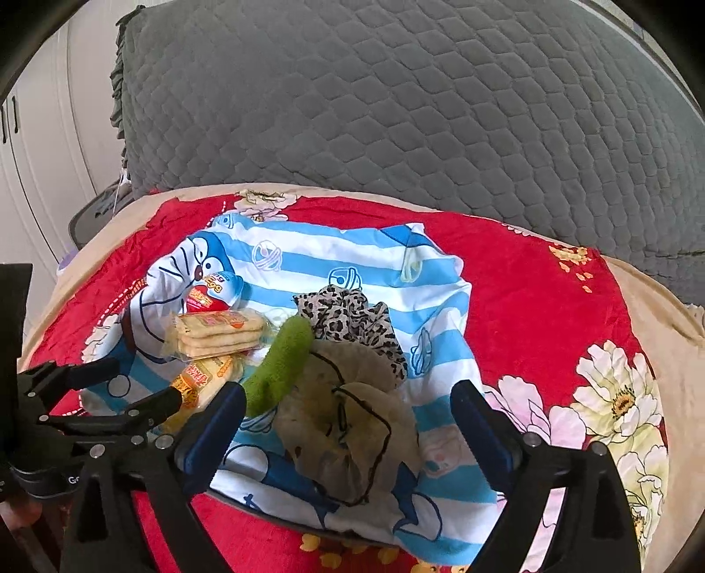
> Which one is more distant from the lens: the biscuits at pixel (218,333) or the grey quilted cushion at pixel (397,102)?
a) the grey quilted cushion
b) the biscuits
a
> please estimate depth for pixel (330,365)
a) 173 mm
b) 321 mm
a
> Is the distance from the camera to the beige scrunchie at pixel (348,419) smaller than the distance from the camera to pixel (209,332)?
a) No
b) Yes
b
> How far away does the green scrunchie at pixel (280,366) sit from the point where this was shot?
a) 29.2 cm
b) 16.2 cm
b
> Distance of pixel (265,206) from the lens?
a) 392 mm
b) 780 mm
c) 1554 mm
a
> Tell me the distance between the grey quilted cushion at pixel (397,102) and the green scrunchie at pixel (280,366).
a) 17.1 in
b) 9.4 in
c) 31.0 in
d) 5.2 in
a
